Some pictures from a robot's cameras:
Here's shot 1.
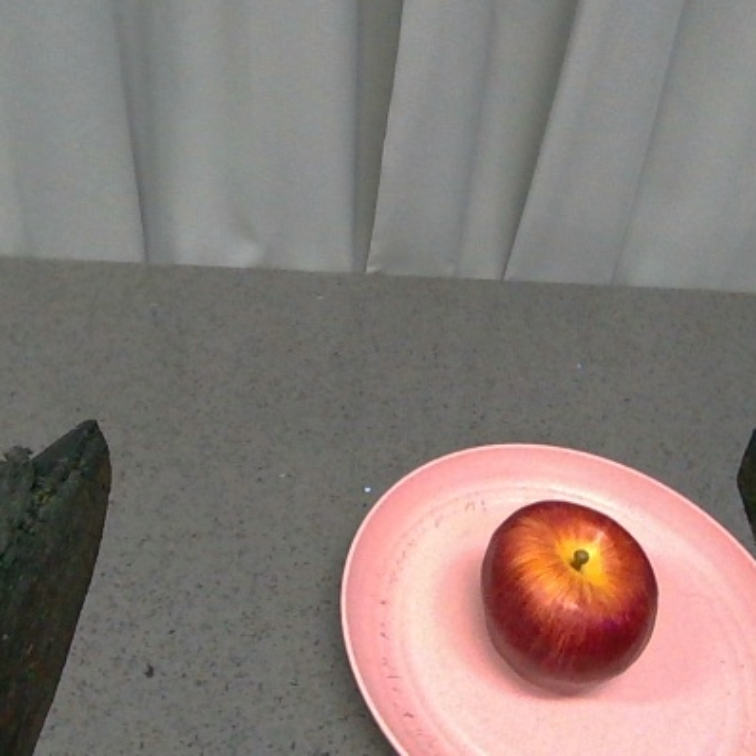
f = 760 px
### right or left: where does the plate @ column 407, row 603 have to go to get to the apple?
Right

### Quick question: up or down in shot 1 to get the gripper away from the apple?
Up

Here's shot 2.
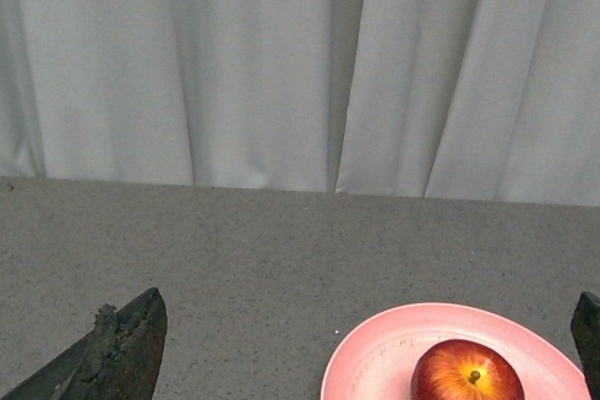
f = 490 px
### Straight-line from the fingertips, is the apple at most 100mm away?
No

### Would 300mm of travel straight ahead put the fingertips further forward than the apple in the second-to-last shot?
Yes

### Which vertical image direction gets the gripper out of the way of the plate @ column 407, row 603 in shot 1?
Up

